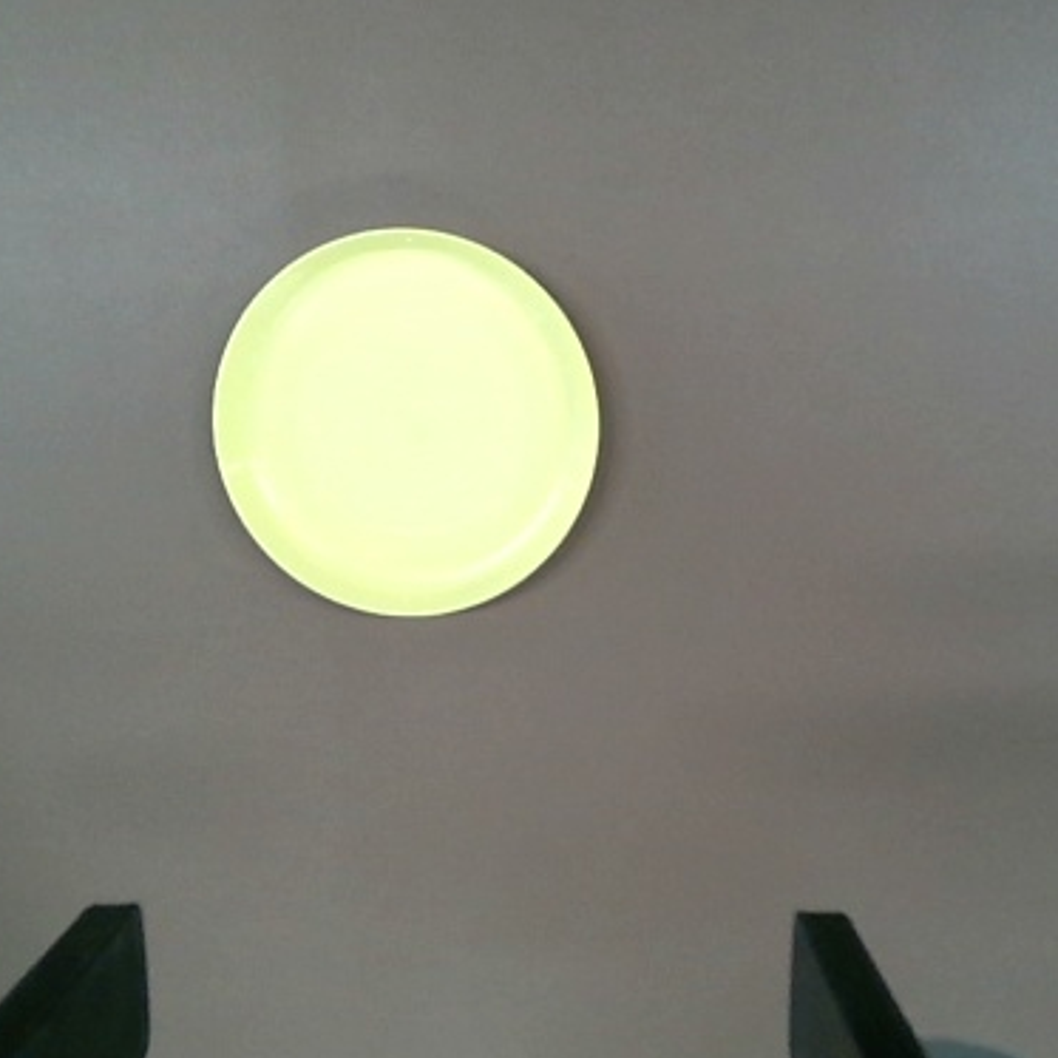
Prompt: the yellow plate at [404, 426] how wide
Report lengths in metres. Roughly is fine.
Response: Probably around 0.19 metres.

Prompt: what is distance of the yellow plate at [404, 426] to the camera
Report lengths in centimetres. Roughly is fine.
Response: Somewhere near 53 centimetres.

